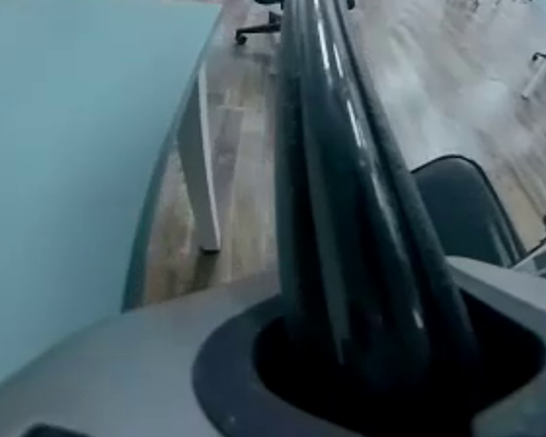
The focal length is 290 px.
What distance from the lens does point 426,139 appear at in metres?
1.382

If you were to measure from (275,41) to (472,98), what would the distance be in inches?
58.10

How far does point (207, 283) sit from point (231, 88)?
3.141 feet

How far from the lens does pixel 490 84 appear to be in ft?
5.806

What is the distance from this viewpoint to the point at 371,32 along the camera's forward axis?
1999 millimetres

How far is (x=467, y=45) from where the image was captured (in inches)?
83.70

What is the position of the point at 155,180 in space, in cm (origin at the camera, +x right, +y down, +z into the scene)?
(-9.4, -2.6, 24.7)

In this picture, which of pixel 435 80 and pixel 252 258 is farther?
pixel 435 80

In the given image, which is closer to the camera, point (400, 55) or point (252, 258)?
point (252, 258)

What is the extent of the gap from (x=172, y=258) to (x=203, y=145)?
55.2cm

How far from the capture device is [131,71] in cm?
29.4

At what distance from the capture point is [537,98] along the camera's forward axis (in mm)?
1745

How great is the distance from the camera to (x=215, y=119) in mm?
1357

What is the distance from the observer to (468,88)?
5.561 feet

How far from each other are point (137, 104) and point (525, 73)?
3.387 metres

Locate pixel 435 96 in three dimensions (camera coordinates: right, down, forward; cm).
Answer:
(103.6, -76.5, 160.1)

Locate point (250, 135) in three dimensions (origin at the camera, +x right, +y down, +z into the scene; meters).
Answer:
(-0.109, -0.354, 1.314)

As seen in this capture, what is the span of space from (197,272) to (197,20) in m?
0.808

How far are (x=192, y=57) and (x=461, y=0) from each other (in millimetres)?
4875

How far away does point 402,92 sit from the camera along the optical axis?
158.6cm
